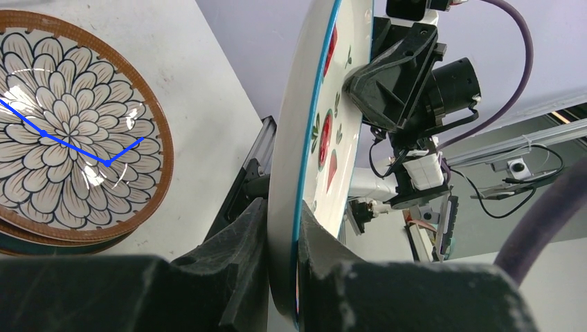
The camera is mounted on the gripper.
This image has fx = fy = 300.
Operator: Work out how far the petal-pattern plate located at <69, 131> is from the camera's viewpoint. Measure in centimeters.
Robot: About 27.8 cm
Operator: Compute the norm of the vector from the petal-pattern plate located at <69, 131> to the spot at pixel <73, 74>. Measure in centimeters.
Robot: About 6.3 cm
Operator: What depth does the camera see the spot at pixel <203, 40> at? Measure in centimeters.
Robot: About 62.9 cm
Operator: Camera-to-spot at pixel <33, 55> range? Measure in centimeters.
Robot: About 26.3 cm
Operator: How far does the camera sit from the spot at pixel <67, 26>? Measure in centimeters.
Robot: About 27.7 cm
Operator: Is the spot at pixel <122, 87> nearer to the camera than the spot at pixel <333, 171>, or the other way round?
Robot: The spot at pixel <333, 171>
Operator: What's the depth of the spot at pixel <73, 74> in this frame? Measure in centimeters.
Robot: About 29.6 cm
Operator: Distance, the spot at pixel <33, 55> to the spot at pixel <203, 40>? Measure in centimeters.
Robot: About 40.7 cm
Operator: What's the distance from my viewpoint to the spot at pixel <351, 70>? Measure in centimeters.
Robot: About 22.4 cm
